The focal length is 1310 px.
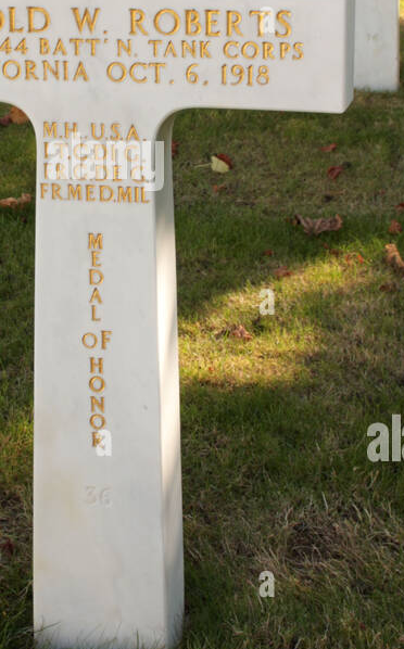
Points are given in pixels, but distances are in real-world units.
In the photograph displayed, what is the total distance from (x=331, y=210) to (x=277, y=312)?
1042mm

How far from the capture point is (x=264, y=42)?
256 centimetres

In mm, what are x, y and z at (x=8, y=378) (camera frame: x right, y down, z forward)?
(-601, 166, 4050)

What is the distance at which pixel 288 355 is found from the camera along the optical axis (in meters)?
4.24

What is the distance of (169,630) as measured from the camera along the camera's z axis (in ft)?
9.66

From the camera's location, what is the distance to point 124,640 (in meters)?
2.94

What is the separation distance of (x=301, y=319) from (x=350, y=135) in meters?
2.09

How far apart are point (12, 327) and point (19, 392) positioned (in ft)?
1.47

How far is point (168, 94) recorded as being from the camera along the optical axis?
261 centimetres

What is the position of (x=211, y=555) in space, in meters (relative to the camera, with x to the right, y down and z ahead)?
(0.02, 0.57, 3.30)

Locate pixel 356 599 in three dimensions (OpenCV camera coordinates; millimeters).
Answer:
(354, 632, 3123)

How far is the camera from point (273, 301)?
459 centimetres

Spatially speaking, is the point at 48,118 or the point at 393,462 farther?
the point at 393,462

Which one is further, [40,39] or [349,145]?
[349,145]

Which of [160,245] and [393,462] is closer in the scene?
[160,245]

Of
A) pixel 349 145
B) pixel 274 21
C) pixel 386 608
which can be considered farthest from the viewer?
pixel 349 145

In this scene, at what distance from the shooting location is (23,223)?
204 inches

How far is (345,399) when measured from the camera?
397 cm

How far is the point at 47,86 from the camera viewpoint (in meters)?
2.64

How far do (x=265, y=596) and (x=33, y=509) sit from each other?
23.6 inches

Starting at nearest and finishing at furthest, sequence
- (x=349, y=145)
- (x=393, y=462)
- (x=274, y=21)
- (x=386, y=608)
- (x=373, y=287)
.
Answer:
(x=274, y=21)
(x=386, y=608)
(x=393, y=462)
(x=373, y=287)
(x=349, y=145)

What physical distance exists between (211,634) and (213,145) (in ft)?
11.9

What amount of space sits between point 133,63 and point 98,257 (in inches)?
16.1
